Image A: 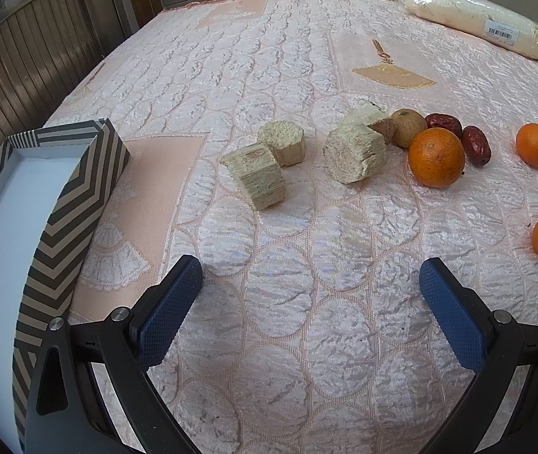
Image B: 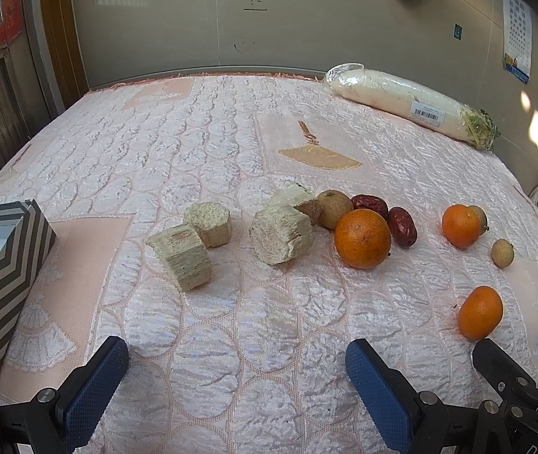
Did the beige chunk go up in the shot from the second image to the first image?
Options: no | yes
yes

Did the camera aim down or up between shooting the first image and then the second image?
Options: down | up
up

